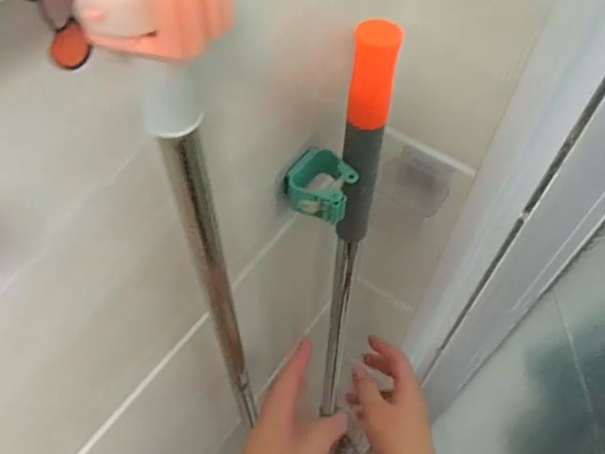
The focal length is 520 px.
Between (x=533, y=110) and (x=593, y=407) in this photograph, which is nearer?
(x=533, y=110)

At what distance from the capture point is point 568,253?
0.549 meters

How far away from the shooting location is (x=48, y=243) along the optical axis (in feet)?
0.735

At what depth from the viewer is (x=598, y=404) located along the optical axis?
50.2cm

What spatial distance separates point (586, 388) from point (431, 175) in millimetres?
270

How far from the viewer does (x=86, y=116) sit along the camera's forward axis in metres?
0.206

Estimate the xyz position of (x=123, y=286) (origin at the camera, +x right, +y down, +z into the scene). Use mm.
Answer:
(-100, 33, 289)

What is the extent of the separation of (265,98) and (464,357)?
0.754 m

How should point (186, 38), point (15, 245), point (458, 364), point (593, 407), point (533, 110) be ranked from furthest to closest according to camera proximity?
point (458, 364), point (593, 407), point (533, 110), point (15, 245), point (186, 38)

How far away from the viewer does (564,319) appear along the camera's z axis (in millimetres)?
567

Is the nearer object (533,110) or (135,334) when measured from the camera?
(135,334)

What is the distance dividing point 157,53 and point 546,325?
57.8 cm

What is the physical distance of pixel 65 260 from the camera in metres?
0.239

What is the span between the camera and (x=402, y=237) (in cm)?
56.8

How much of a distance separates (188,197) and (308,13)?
0.147 metres

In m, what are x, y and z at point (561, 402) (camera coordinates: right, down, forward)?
(0.288, 0.195, 0.569)

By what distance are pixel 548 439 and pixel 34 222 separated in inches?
23.75

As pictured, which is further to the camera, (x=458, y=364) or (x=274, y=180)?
(x=458, y=364)

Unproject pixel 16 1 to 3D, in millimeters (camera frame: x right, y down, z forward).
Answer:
(-89, -70, 161)

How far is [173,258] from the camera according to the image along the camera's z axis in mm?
315

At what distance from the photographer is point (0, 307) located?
219 millimetres

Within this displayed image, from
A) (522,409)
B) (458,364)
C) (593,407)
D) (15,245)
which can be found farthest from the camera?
(458,364)

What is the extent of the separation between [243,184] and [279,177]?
0.047 metres
